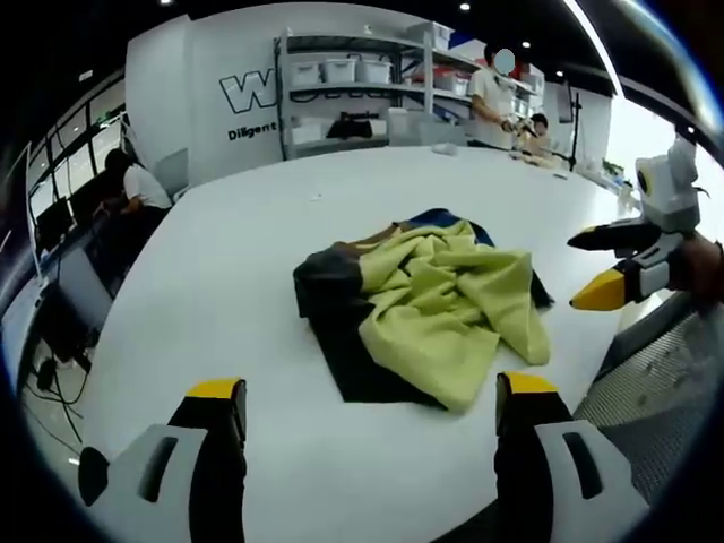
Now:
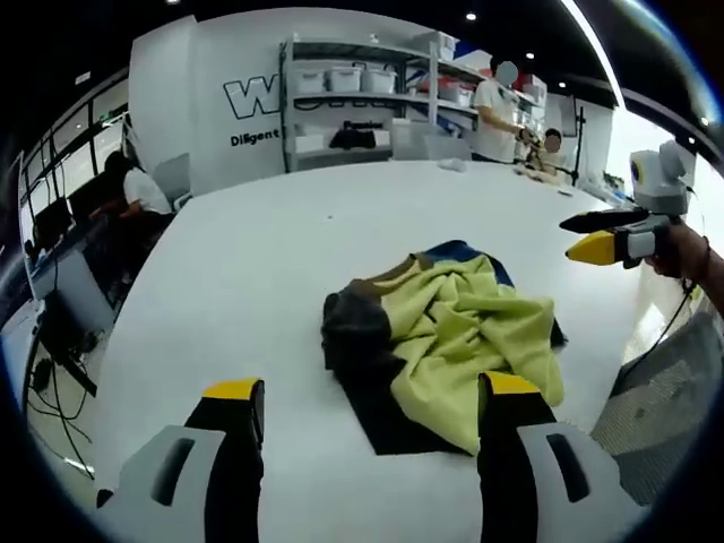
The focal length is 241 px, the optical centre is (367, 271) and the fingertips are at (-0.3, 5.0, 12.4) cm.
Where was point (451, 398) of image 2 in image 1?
[423, 346]
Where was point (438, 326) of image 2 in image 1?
[412, 279]
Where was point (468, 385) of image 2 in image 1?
[442, 334]
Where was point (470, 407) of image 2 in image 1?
[442, 356]
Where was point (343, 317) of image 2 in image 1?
[317, 268]
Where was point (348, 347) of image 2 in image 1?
[321, 296]
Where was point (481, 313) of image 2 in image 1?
[458, 269]
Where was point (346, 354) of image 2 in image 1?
[318, 300]
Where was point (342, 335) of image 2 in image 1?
[315, 284]
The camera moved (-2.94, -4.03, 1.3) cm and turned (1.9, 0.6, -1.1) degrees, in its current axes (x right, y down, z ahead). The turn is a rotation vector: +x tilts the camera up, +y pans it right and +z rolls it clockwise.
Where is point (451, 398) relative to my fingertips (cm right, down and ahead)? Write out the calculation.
Match in image 1: (423, 346)
Lens distortion: too large to triangulate
Estimated depth ≈ 17.2 cm
Right of the camera ≈ 7.0 cm
Down from the camera ≈ 10.6 cm
From the fingertips = (right, down, depth) - fingertips = (7.0, 10.6, 17.2) - (-0.3, 5.0, 12.4) = (7.3, 5.6, 4.8) cm
Between the fingers? no
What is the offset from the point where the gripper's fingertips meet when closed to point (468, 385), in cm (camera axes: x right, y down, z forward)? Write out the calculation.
Match in image 1: (442, 334)
Lens distortion: too large to triangulate
Estimated depth ≈ 19.4 cm
Right of the camera ≈ 9.5 cm
Down from the camera ≈ 10.7 cm
From the fingertips = (right, down, depth) - fingertips = (9.5, 10.7, 19.4) - (-0.3, 5.0, 12.4) = (9.8, 5.7, 7.0) cm
Between the fingers? no
